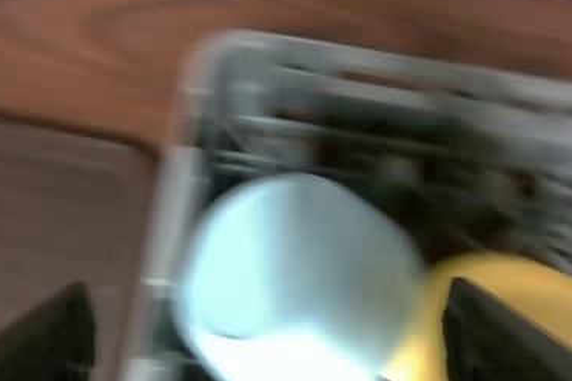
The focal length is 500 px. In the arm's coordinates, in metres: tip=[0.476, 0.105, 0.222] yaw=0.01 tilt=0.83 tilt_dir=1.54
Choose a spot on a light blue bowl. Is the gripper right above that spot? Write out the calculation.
Light blue bowl: at (295, 290)
Going straight down, the gripper lands at: (245, 339)
Offset right in the image ~ 0.020 m
Offset up in the image ~ 0.019 m
Image right, in the arm's axes = (cos(yaw), sin(yaw)) = (cos(0.01), sin(0.01)) = (1.000, 0.010)
Image up, in the arm's axes = (-sin(yaw), cos(yaw)) = (-0.010, 1.000)
Move = offset right * image right + offset up * image up = 0.020 * (1.000, 0.010) + 0.019 * (-0.010, 1.000) = (0.020, 0.019) m
Goal = tip + move = (0.476, 0.105) + (0.020, 0.019) = (0.496, 0.124) m
Length of the move = sqrt(0.020**2 + 0.019**2) = 0.028 m
Lined up (within 0.02 m)? 0.028 >= 0.02, so no
